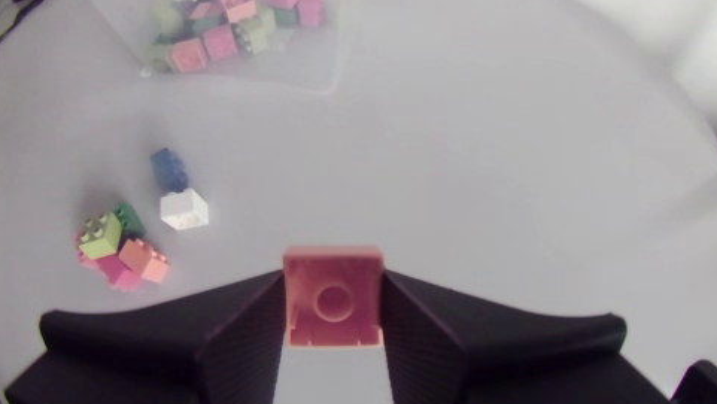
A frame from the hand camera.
The estimated depth of the salmon-red brick at (x=333, y=297) from the camera is 0.100 meters.
The distance from the camera to the spot at (x=149, y=8) is 0.216 meters.
Relative to the camera, the spot at (x=400, y=212) sits at a depth of 0.278 meters.
Of the spot at (x=534, y=29) and the spot at (x=285, y=48), the one with the larger depth is the spot at (x=534, y=29).
The Euclidean distance from the spot at (x=534, y=29) to the salmon-red brick at (x=333, y=297) measures 0.461 meters.
As for the spot at (x=213, y=304) and the spot at (x=459, y=125), the farther away is the spot at (x=459, y=125).
The depth of the spot at (x=480, y=203) is 0.283 meters.
